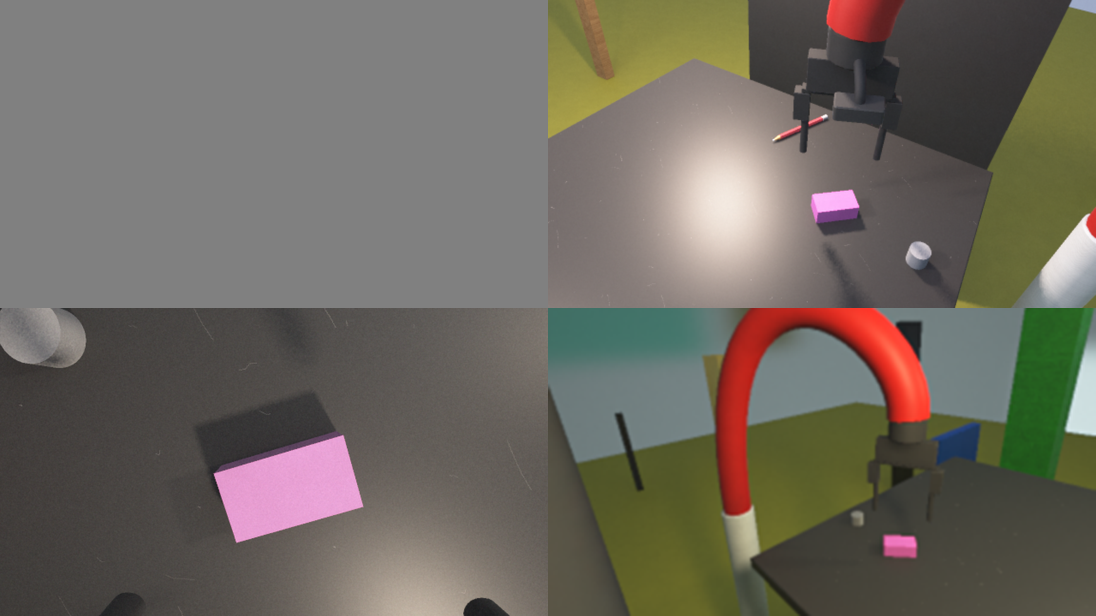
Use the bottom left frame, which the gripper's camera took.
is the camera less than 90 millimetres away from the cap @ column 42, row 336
no

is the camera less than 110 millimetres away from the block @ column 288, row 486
no

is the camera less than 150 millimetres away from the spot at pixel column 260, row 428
no

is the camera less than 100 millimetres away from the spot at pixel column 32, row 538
no

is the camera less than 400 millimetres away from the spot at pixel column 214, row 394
yes

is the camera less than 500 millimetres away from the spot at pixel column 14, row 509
yes

